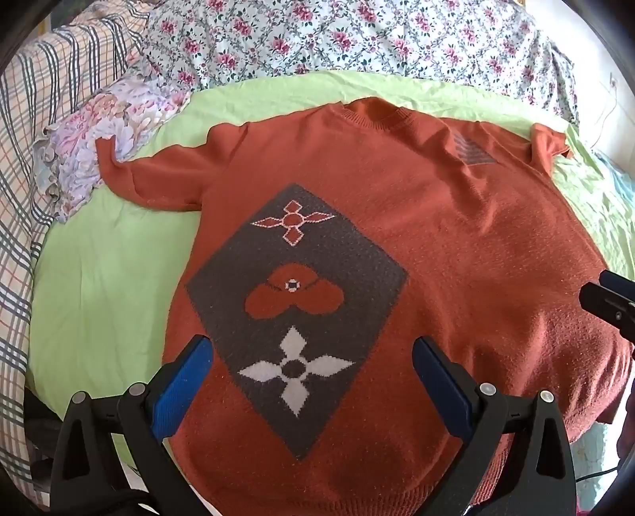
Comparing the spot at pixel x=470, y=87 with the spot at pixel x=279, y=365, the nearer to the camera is the spot at pixel x=279, y=365.
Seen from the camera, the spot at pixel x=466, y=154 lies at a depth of 28.6 centimeters.
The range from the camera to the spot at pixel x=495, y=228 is 20.6 centimeters.
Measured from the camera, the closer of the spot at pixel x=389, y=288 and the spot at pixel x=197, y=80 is the spot at pixel x=389, y=288.
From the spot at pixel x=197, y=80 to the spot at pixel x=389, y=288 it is 70.8 centimeters.
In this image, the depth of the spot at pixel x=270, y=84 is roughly 45.1 centimeters.
